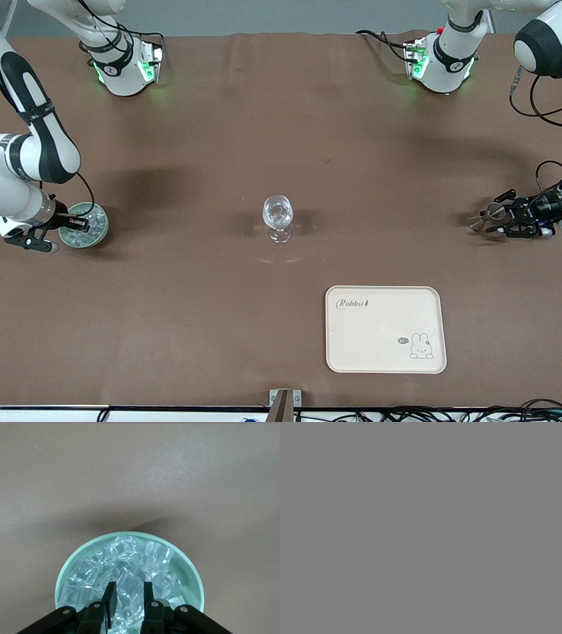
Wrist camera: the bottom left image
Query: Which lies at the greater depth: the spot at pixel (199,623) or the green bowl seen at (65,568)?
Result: green bowl seen at (65,568)
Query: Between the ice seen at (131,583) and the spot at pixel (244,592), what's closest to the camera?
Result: ice seen at (131,583)
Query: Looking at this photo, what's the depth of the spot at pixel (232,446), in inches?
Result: 6.7
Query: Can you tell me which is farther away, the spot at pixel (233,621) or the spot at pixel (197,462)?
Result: spot at pixel (233,621)
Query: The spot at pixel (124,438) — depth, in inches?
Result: 6.8
